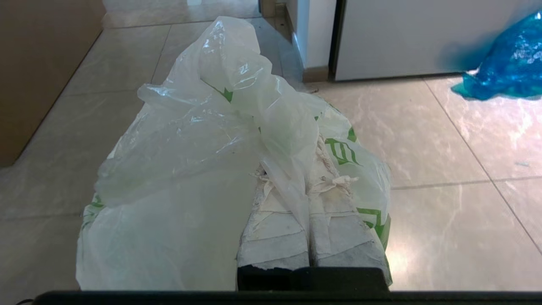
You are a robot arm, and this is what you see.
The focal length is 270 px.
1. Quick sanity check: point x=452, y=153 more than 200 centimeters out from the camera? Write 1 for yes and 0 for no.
0
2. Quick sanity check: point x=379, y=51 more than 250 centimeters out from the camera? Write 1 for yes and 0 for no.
0
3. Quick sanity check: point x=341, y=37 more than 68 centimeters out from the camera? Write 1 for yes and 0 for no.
1
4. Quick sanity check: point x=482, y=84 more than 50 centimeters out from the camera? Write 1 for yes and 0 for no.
1
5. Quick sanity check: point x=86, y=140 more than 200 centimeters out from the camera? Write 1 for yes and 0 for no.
0
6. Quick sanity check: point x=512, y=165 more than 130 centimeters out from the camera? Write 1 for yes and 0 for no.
0
